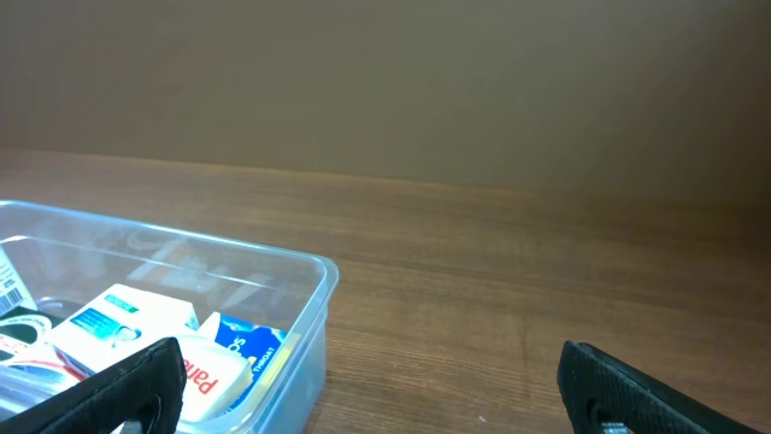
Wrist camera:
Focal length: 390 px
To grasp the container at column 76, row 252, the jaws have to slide left.
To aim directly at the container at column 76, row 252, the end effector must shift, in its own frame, down.
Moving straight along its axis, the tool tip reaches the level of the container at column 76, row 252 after 21.7 cm.
